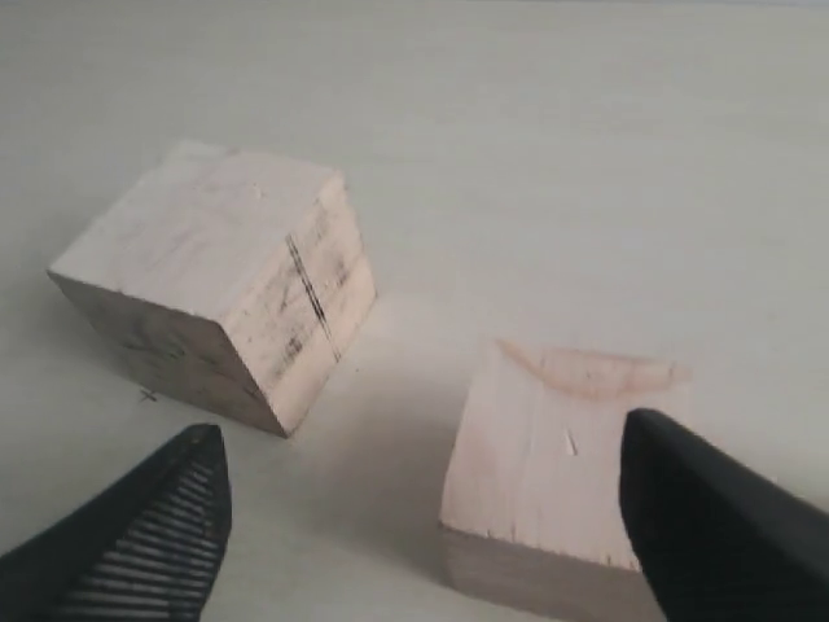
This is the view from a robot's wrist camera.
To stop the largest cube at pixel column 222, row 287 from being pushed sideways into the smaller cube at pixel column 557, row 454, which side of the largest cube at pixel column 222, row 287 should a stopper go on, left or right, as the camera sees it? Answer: right
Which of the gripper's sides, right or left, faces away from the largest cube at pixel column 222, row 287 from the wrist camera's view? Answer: right
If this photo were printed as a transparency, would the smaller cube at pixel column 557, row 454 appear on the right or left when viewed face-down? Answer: left
